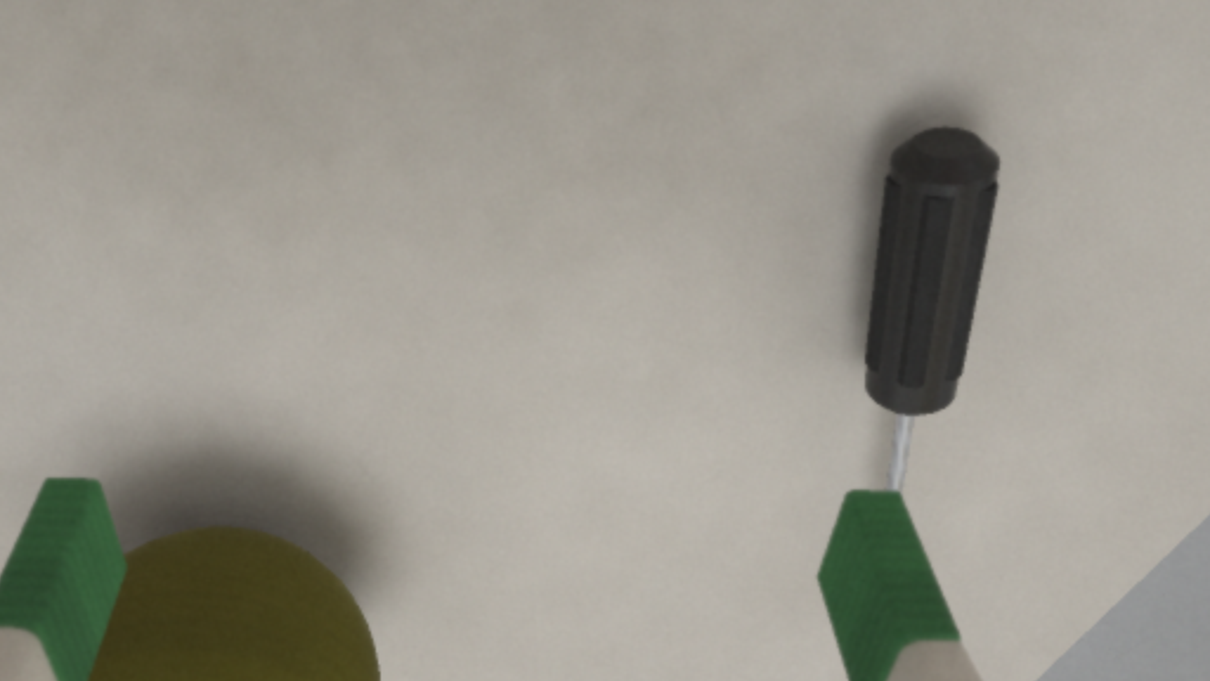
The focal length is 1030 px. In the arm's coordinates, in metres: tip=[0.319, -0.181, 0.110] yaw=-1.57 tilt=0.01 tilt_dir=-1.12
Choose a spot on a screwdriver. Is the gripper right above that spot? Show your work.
Screwdriver: pixel (927, 277)
Spot straight below the gripper: (475, 242)
Gap right in the picture: about 0.072 m
Gap up in the picture: about 0.005 m (as if seen from straight overhead; perspective puts the point's pixel below the landing spot)
Picture right, in the arm's axes = (cos(yaw), sin(yaw)) = (cos(-1.57), sin(-1.57)) = (0.001, -1.000)
Picture up, in the arm's axes = (-sin(yaw), cos(yaw)) = (1.000, 0.001)
Move = gap right * picture right + gap up * picture up = 0.072 * (0.001, -1.000) + 0.005 * (1.000, 0.001) = (0.005, -0.072) m
New position = tip + move = (0.319, -0.181) + (0.005, -0.072) = (0.324, -0.253) m
Distance to move = sqrt(0.005^2 + (-0.072)^2) = 0.072 m
Lined up (within 0.02 m)? 0.072 >= 0.02, so no
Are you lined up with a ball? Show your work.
Ball: pixel (223, 677)
Spot straight below the gripper: (475, 242)
Gap right in the picture: about -0.043 m
Gap up in the picture: about -0.058 m
Picture right, in the arm's axes = (cos(yaw), sin(yaw)) = (cos(-1.57), sin(-1.57)) = (0.001, -1.000)
Picture up, in the arm's axes = (-sin(yaw), cos(yaw)) = (1.000, 0.001)
Move = gap right * picture right + gap up * picture up = -0.043 * (0.001, -1.000) + (-0.058) * (1.000, 0.001) = (-0.058, 0.043) m
New position = tip + move = (0.319, -0.181) + (-0.058, 0.043) = (0.261, -0.138) m
Distance to move = sqrt((-0.058)^2 + 0.043^2) = 0.072 m
Lined up (within 0.02 m)? 0.072 >= 0.02, so no
